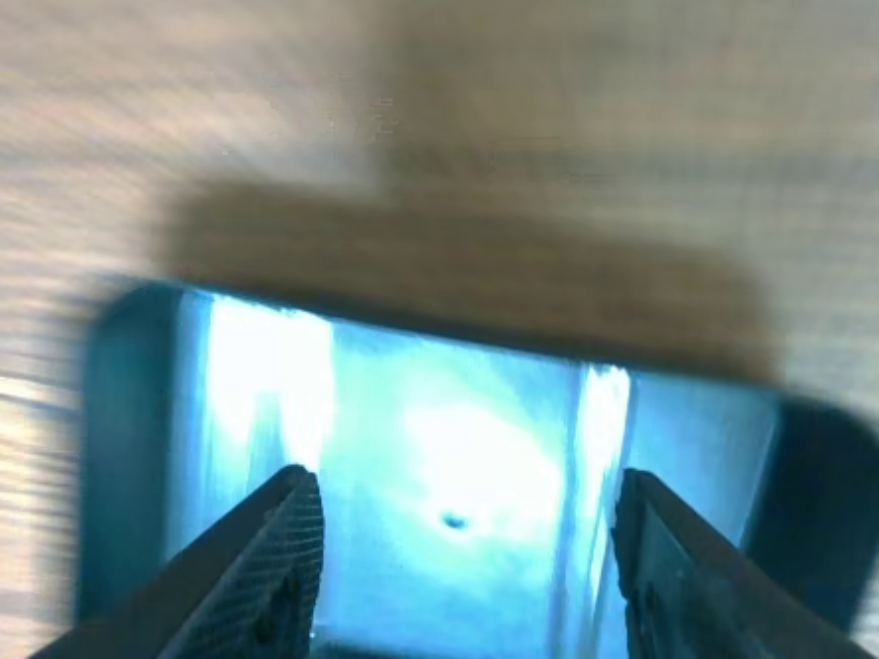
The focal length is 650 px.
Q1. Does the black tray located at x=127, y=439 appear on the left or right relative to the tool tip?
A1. left

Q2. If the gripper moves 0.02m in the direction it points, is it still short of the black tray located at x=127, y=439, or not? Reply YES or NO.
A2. YES

